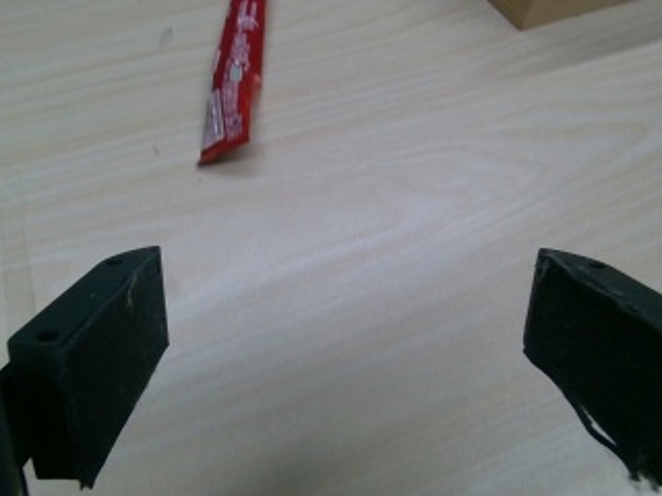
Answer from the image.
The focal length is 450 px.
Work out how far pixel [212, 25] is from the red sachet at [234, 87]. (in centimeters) 6.9
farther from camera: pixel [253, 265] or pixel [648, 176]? pixel [648, 176]
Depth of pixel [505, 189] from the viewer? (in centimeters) 18.5
